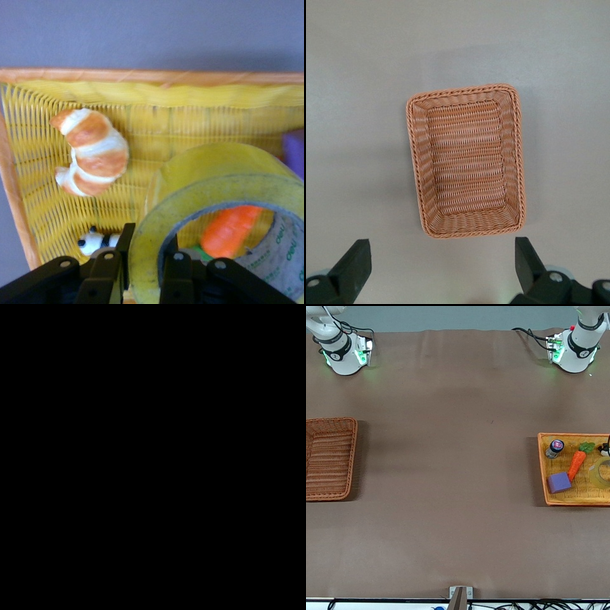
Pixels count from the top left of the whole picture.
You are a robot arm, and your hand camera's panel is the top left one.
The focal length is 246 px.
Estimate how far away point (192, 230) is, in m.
0.319
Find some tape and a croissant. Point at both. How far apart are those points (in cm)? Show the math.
Tape: at (233, 184), depth: about 11.2 cm
Croissant: at (89, 152), depth: about 24.0 cm
Offset across the image: about 10.6 cm
Depth offset = 24.0 - 11.2 = 12.8 cm
Straight-line distance = sqrt(offset across the image^2 + depth offset^2) = sqrt(10.6^2 + 12.8^2) = 16.6 cm
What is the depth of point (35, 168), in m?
0.268
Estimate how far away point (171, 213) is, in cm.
11.7
